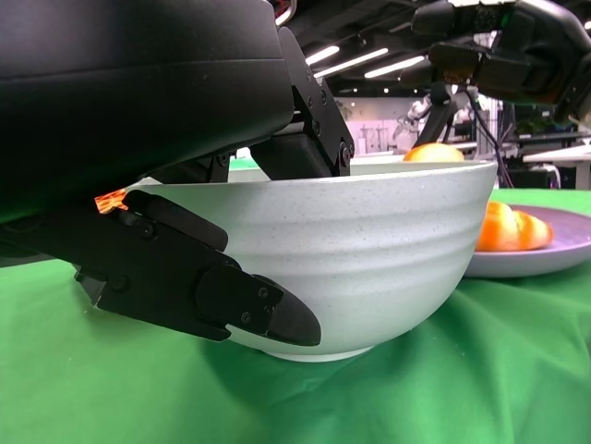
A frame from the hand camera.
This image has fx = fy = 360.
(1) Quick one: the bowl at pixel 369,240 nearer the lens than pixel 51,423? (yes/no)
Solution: yes
